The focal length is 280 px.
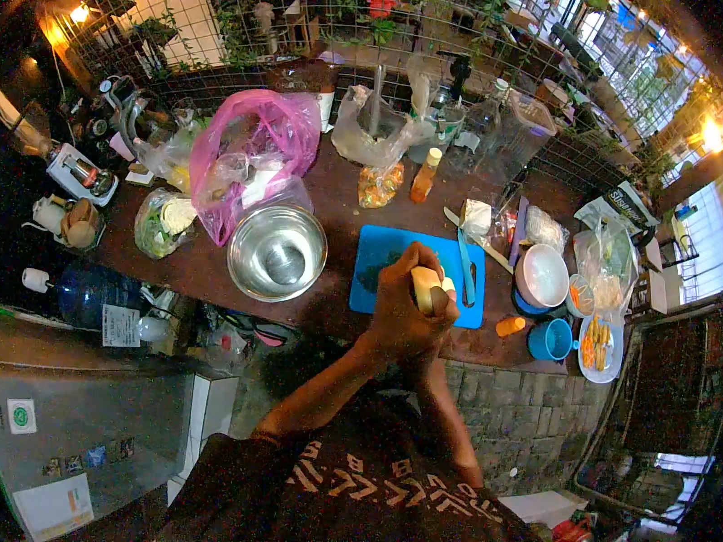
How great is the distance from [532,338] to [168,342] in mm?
1274

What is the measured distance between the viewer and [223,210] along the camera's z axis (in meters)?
0.561

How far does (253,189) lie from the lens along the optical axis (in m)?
0.597

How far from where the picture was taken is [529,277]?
60.2 centimetres

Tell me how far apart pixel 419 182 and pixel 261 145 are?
1.276ft

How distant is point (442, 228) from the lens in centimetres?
64.2

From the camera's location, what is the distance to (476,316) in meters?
0.575

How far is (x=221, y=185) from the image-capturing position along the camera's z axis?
1.758ft

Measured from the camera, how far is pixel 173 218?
1.804ft

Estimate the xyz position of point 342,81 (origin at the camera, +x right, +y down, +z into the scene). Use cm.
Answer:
(-4.0, -51.0, 61.8)

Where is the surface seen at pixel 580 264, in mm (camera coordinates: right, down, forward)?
(636, -23, 620)

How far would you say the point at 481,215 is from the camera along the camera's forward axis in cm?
59.7

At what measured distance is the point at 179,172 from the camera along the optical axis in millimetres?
540

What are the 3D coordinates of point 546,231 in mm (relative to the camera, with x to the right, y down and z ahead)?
(485, -106, 605)
